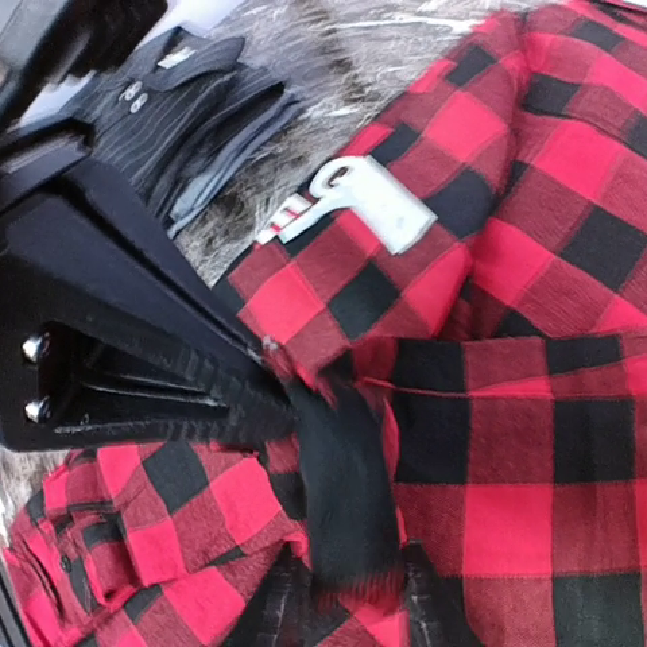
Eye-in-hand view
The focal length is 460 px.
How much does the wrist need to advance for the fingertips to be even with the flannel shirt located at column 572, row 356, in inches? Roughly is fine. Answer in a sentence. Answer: Looking down the gripper's axis, the fingertips are behind the flannel shirt located at column 572, row 356 by 4 inches.
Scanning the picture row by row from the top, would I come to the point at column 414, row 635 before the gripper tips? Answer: No.
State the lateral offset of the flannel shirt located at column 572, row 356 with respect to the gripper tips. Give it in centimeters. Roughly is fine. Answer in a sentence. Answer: Laterally, the flannel shirt located at column 572, row 356 lies away from the gripper tips by 10 centimeters to the right.
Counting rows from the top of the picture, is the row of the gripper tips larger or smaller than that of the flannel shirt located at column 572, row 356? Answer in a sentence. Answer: The row number is larger for the gripper tips.
